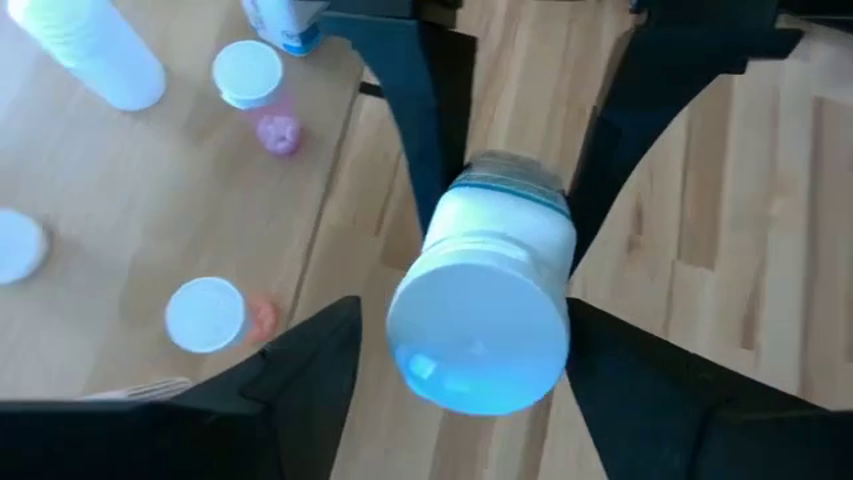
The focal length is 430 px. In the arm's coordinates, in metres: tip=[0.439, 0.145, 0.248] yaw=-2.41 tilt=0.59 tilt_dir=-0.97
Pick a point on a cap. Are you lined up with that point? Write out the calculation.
Cap: at (480, 327)
Where the gripper would land: (469, 319)
Offset right in the picture: about -0.001 m
Offset up in the picture: about -0.003 m
Picture right, in the arm's axes = (cos(yaw), sin(yaw)) = (cos(-2.41), sin(-2.41)) = (-0.744, -0.668)
Picture up, in the arm's axes = (-sin(yaw), cos(yaw)) = (0.668, -0.744)
Move = offset right * picture right + offset up * picture up = -0.001 * (-0.744, -0.668) + (-0.003) * (0.668, -0.744) = (-0.001, 0.003) m
Target = tip + move = (0.439, 0.145) + (-0.001, 0.003) = (0.438, 0.148) m
Length of the move = sqrt((-0.001)^2 + 0.003^2) = 0.003 m
Lined up (within 0.02 m)? 0.003 < 0.02, so yes
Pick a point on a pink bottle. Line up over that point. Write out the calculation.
Pink bottle: at (255, 86)
Where the gripper would land: (469, 319)
Offset right in the picture: about -0.075 m
Offset up in the picture: about 0.093 m
Picture right, in the arm's axes = (cos(yaw), sin(yaw)) = (cos(-2.41), sin(-2.41)) = (-0.744, -0.668)
Picture up, in the arm's axes = (-sin(yaw), cos(yaw)) = (0.668, -0.744)
Move = offset right * picture right + offset up * picture up = -0.075 * (-0.744, -0.668) + 0.093 * (0.668, -0.744) = (0.118, -0.019) m
Target = tip + move = (0.439, 0.145) + (0.118, -0.019) = (0.557, 0.126) m
Length of the move = sqrt(0.118^2 + (-0.019)^2) = 0.120 m
Lined up to begin with (within 0.02 m)? 0.120 >= 0.02, so no
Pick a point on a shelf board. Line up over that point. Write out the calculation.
Shelf board: at (135, 227)
Where the gripper would land: (469, 319)
Offset right in the picture: about -0.146 m
Offset up in the picture: about 0.050 m
Picture right, in the arm's axes = (cos(yaw), sin(yaw)) = (cos(-2.41), sin(-2.41)) = (-0.744, -0.668)
Picture up, in the arm's axes = (-sin(yaw), cos(yaw)) = (0.668, -0.744)
Move = offset right * picture right + offset up * picture up = -0.146 * (-0.744, -0.668) + 0.050 * (0.668, -0.744) = (0.142, 0.060) m
Target = tip + move = (0.439, 0.145) + (0.142, 0.060) = (0.581, 0.205) m
Length of the move = sqrt(0.142^2 + 0.060^2) = 0.154 m
Lined up to begin with (within 0.02 m)? 0.154 >= 0.02, so no
